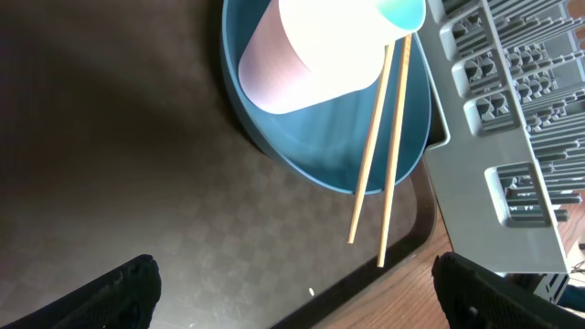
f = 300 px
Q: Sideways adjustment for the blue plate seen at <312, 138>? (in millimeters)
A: 15 millimeters right
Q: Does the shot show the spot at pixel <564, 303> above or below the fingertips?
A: below
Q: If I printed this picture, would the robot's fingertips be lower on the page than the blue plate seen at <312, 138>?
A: yes
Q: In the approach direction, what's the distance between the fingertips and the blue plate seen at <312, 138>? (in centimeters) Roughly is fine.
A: 17 centimeters
